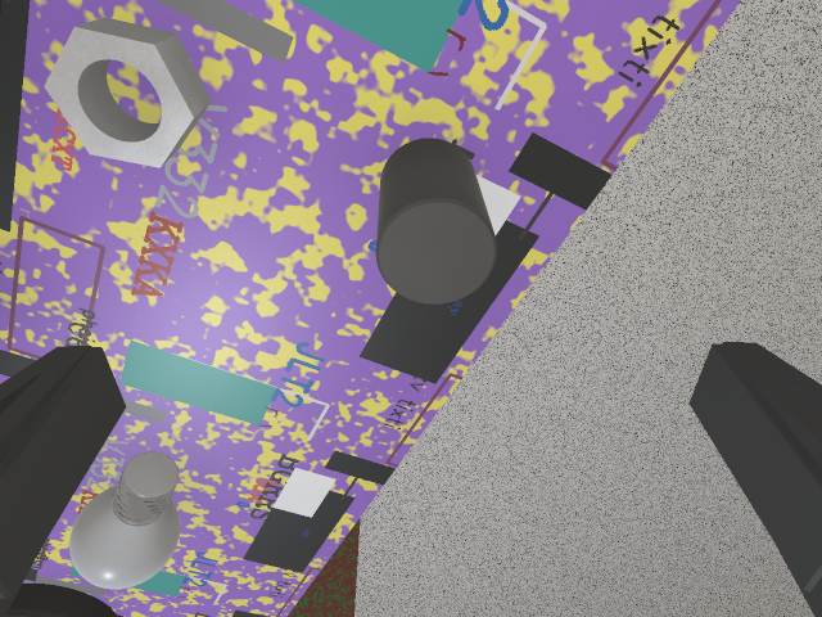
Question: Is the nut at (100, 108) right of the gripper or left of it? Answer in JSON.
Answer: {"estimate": "left"}

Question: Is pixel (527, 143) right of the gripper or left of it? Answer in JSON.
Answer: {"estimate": "right"}

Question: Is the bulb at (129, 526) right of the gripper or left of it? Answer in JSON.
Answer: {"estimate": "left"}

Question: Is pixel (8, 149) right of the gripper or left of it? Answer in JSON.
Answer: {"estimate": "left"}

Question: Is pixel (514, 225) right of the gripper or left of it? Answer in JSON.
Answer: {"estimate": "right"}

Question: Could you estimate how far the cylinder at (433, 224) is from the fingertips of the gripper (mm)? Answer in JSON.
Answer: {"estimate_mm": 84}

